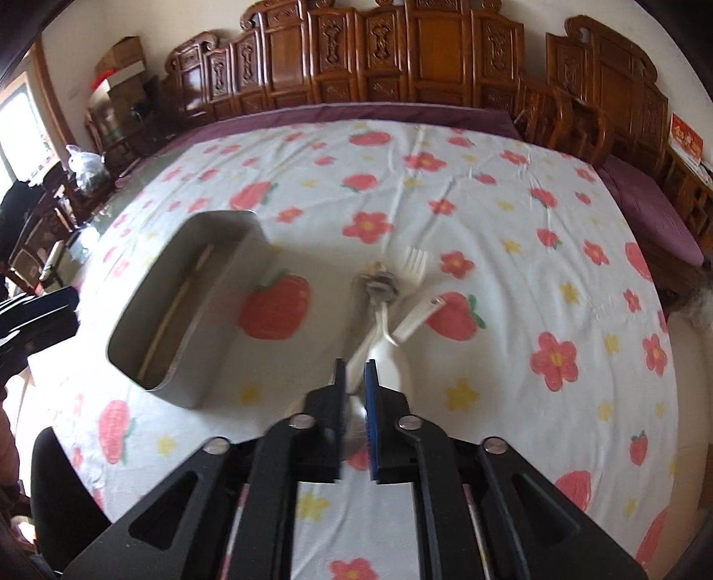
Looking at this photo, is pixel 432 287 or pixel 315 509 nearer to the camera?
pixel 315 509

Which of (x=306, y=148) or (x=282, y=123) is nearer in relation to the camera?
(x=306, y=148)

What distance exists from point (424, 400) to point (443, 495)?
0.502 feet

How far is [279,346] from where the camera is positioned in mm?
236

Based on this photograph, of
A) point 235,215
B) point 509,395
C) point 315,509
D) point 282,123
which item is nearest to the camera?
point 315,509

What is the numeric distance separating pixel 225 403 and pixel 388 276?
0.634ft

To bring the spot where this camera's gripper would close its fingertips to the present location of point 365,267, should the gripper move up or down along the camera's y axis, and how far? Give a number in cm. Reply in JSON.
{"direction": "up", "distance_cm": 7.0}

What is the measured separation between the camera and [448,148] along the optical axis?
16.17 inches

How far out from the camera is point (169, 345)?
0.249 m

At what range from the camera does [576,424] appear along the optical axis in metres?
0.157

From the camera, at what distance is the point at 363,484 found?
0.165m

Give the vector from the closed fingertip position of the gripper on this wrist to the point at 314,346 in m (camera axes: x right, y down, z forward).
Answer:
(-0.036, 0.003, 0.103)

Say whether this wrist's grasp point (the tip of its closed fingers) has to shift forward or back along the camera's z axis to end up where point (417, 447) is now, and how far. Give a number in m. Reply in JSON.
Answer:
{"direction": "back", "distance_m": 0.060}

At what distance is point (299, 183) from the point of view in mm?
386

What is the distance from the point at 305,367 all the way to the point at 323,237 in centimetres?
15.4

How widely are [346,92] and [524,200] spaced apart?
1.057 m

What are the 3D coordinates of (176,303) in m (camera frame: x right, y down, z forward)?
(-0.214, 0.003, 0.280)

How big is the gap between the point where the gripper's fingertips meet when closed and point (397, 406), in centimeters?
4.0

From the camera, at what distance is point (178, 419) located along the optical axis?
0.665 feet

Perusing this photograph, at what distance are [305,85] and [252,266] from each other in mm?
1217

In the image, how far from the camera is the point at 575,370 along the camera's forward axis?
0.600 ft

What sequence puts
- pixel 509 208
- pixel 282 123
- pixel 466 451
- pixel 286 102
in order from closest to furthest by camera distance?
pixel 466 451 → pixel 509 208 → pixel 282 123 → pixel 286 102

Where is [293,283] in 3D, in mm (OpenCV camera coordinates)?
(-62, -17, 274)

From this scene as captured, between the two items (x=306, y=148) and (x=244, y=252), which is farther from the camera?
(x=306, y=148)

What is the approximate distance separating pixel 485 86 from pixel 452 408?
3.878 feet

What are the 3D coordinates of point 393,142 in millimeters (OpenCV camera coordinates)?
(71, -290, 439)

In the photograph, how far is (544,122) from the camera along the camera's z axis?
0.500 m
